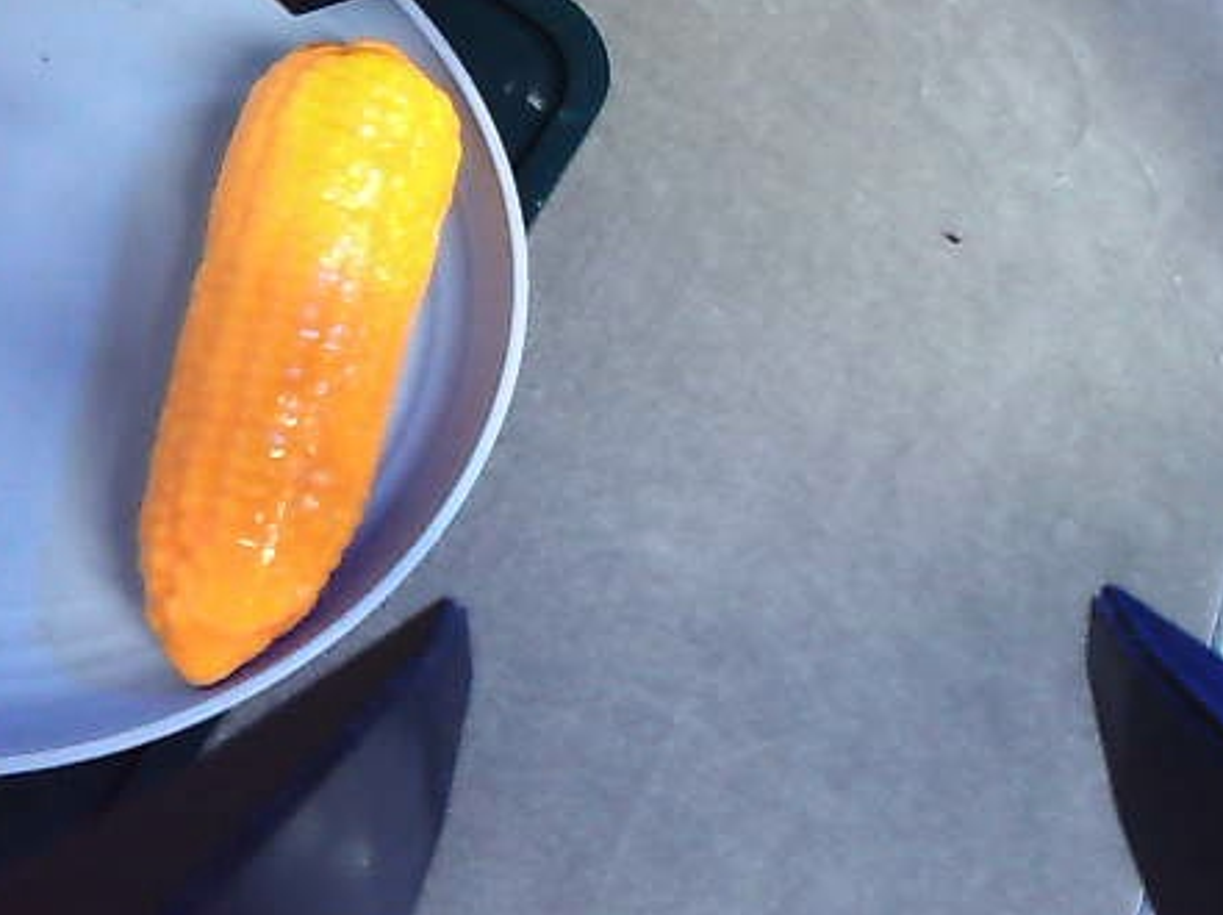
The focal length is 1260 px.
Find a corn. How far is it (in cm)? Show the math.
Location: (339, 164)
Edge pixels: (205, 683), (372, 42)
Size in pixels = √((372 − 205)² + (683 − 42)²) = 662 px
Real size ≈ 13.7 cm
Distance = focal length × real size / size in pixels = 1260 × 13.7 / 662 = 26.1 cm
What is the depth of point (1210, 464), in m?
0.402
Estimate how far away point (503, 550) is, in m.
0.307
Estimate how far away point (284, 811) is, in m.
0.085
